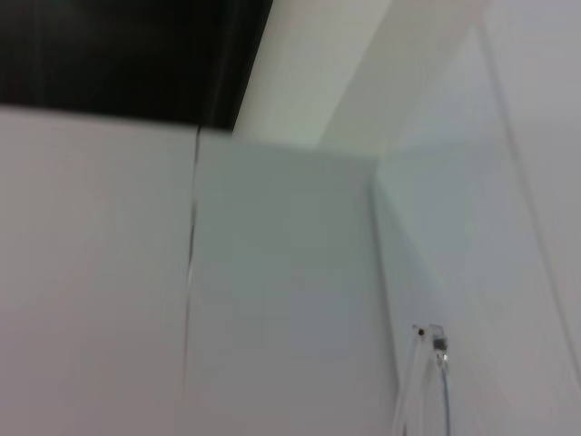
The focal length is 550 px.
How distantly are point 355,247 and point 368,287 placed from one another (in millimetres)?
72

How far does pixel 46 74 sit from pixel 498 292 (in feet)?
6.66

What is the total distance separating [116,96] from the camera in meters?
2.21

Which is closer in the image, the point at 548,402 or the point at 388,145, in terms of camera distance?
the point at 548,402

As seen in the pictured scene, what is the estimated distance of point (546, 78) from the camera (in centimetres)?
59.6

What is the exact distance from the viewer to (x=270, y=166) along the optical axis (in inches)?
37.13

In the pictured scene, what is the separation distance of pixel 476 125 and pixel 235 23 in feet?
4.63

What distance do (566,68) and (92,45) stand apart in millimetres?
1853

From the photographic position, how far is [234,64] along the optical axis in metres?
2.05

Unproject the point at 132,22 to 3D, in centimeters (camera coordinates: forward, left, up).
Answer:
(196.0, 57.8, 69.7)

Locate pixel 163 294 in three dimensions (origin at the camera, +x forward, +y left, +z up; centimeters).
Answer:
(80.1, 19.3, -10.9)

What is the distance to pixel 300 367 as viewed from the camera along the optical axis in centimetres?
82.2

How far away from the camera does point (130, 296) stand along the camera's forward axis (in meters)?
0.78

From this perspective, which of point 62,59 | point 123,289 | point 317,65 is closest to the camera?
point 123,289

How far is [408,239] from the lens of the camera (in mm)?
869

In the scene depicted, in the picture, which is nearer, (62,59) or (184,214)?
(184,214)

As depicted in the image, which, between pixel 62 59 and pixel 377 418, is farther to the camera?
pixel 62 59

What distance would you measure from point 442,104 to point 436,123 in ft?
0.10

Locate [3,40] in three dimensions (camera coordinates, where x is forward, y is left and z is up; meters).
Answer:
(2.058, 1.089, 0.665)

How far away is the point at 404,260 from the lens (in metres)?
0.88

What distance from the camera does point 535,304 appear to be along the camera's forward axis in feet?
1.96

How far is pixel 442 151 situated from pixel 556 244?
25.9 cm

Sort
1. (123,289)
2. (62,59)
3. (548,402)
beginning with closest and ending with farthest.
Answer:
(548,402), (123,289), (62,59)
